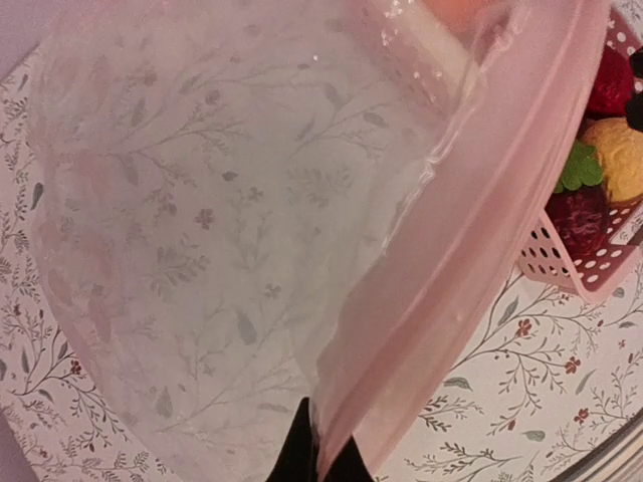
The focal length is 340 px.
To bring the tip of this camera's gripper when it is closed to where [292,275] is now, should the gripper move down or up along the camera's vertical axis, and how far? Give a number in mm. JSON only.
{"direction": "up", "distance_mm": 22}

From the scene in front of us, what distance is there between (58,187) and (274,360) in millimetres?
272

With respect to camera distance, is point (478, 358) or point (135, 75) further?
point (135, 75)

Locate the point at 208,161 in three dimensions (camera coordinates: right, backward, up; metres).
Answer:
(-0.090, -0.266, 0.062)

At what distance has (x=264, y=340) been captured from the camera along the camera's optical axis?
0.841 ft

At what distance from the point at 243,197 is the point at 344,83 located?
0.124m

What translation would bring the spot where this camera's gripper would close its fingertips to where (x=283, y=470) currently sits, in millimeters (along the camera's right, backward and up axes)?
(-7, 35, 4)

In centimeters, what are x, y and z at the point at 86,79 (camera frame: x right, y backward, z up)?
(-24.5, -28.0, 16.6)

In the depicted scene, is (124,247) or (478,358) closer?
(478,358)

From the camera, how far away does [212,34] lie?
272 mm

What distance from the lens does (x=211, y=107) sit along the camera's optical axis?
0.268 metres

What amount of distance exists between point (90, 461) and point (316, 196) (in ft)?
1.216

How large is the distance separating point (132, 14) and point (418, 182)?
13.58 inches

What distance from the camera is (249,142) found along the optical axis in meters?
0.265

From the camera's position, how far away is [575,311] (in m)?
0.241

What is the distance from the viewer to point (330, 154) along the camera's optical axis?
260mm

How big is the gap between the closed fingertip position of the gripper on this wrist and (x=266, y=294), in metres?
0.169

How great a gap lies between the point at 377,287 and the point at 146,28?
13.27 inches

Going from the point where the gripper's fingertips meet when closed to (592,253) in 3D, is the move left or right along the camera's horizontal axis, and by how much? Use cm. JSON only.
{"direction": "right", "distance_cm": 18.7}

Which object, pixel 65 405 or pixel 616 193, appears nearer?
pixel 616 193

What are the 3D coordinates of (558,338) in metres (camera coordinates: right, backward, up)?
(0.210, -0.241, -0.090)

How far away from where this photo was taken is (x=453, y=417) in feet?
0.799

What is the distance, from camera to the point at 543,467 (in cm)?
23.3

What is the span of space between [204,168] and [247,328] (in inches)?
5.26

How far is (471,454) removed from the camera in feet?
0.787
